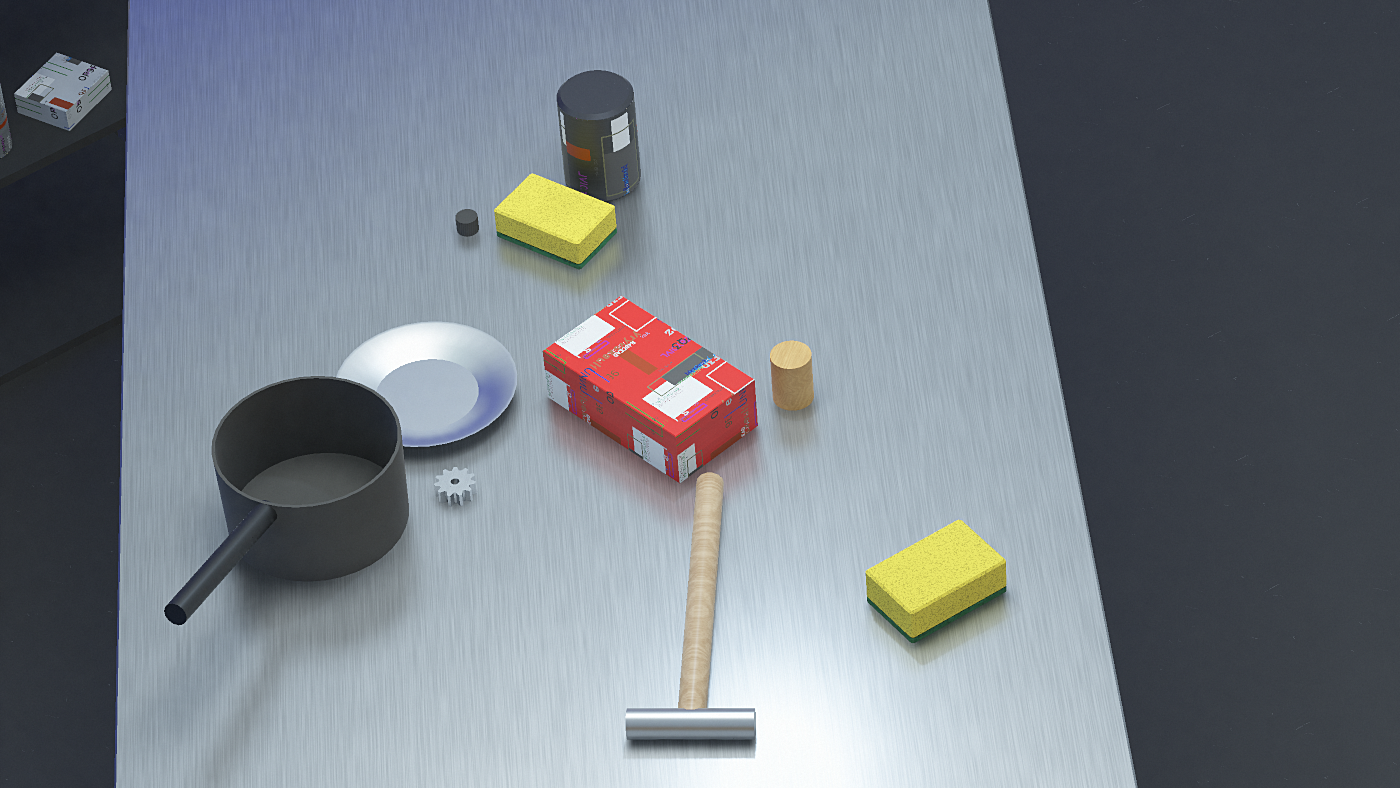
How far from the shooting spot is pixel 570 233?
15.301 ft

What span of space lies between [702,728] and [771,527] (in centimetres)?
26.9

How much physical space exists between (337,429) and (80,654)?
4.071 ft

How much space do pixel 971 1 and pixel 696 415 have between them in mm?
709

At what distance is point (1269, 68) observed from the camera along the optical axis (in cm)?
627.6

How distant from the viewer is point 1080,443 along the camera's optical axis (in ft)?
19.005

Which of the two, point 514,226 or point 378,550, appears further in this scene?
point 514,226

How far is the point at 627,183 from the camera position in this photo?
15.550 ft

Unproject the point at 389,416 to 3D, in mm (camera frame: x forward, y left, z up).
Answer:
(4421, 279, -20)

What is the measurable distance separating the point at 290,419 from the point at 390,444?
0.099 meters

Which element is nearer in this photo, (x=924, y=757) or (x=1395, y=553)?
(x=924, y=757)

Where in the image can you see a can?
[599, 134]

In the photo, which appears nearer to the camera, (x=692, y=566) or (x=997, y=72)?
(x=692, y=566)

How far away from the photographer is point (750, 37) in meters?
4.919

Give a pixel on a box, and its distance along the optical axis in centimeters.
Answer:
[650, 388], 446.3 centimeters

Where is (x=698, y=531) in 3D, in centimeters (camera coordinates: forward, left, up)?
(437.5, 0.1, -12.2)

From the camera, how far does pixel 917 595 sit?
14.038 ft

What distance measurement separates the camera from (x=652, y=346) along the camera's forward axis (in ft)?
14.778

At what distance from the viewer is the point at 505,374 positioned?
179.29 inches
